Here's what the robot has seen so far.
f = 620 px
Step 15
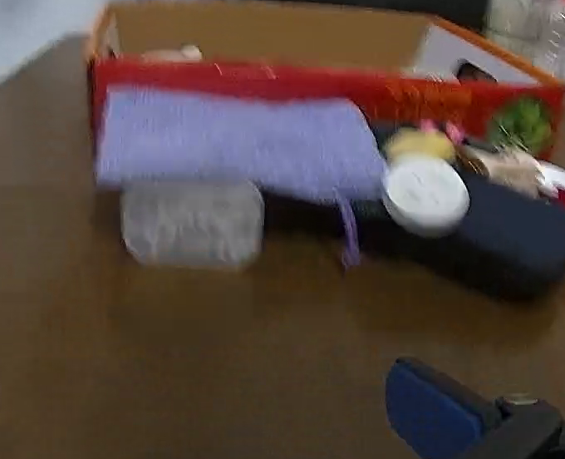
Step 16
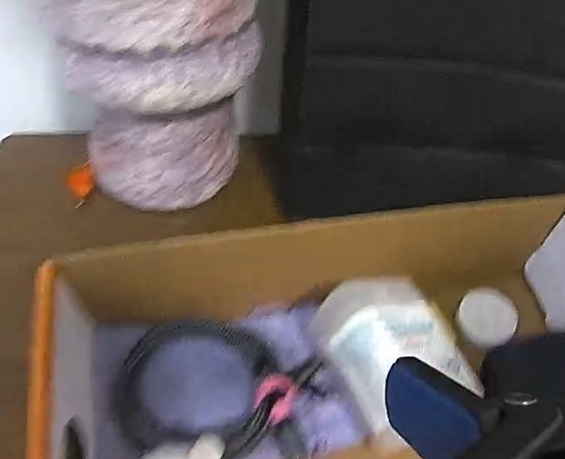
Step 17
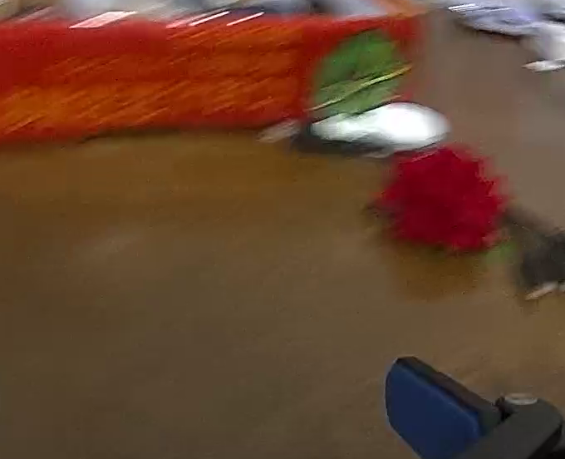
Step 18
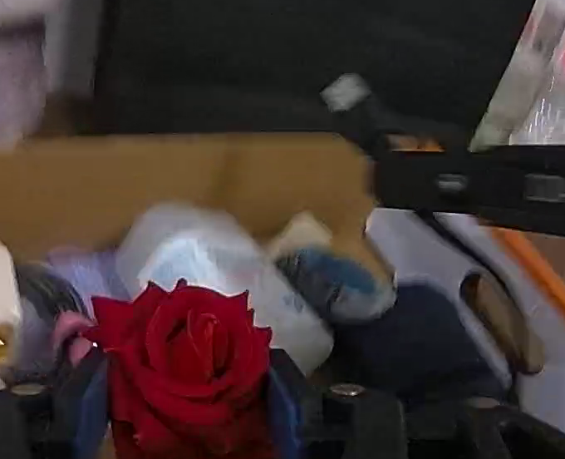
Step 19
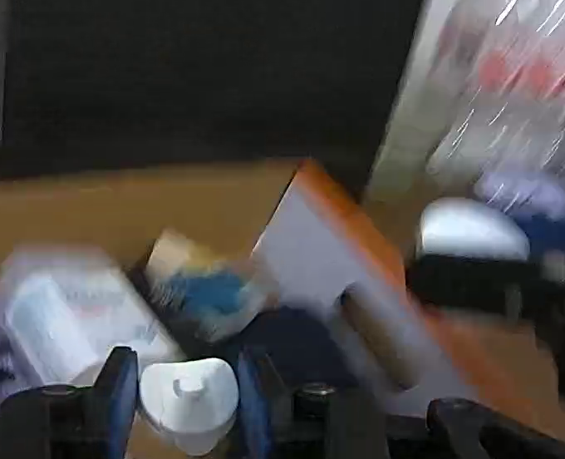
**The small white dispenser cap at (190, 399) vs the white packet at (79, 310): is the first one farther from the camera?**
no

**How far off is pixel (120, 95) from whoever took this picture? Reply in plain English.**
36.4 cm, roughly.

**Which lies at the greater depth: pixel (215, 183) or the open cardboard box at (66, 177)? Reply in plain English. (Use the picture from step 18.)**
That's pixel (215, 183).

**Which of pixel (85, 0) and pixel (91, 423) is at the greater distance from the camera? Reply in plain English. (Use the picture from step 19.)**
I'd go with pixel (85, 0).

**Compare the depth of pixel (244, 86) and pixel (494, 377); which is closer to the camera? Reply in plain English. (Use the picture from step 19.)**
Going with pixel (494, 377).

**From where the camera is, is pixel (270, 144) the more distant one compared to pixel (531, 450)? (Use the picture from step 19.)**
yes

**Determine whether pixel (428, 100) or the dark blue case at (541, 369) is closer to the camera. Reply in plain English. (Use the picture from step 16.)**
The dark blue case at (541, 369) is nearer the lens.

